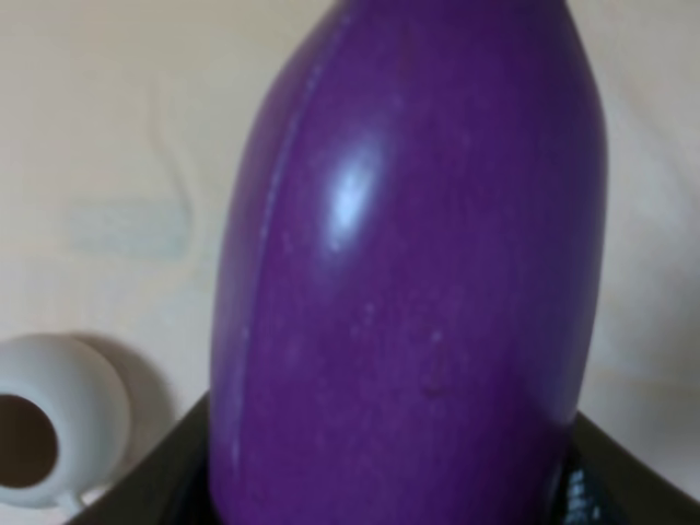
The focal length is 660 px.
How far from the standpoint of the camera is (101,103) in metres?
0.350

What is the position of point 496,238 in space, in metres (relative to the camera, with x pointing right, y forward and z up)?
(0.015, 0.069, 0.003)

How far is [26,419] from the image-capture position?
33.9 cm

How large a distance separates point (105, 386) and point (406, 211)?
30.7 centimetres

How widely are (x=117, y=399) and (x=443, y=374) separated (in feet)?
1.004

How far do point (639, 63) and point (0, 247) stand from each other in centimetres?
34.5

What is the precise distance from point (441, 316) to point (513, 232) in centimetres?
1.2

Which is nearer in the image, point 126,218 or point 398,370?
point 398,370

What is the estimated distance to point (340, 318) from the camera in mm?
69

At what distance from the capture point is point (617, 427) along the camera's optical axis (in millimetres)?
355

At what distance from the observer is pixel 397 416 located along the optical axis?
7.0 centimetres

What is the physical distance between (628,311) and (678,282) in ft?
0.094

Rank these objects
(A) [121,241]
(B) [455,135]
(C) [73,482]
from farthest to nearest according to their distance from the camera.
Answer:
1. (A) [121,241]
2. (C) [73,482]
3. (B) [455,135]

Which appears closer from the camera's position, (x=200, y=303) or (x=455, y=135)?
(x=455, y=135)

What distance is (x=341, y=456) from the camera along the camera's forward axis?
7.1cm

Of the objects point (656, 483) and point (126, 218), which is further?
point (126, 218)

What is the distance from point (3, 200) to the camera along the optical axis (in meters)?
0.359

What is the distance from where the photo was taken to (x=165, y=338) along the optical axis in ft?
1.193

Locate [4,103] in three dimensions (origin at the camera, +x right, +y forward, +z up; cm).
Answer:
(-18.2, 35.3, 8.4)

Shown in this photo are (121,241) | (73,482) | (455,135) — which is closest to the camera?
(455,135)

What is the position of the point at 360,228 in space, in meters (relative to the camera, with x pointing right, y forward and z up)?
(0.001, 0.068, 0.004)

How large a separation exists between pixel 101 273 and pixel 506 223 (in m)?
0.329

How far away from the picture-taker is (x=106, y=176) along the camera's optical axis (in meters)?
0.355
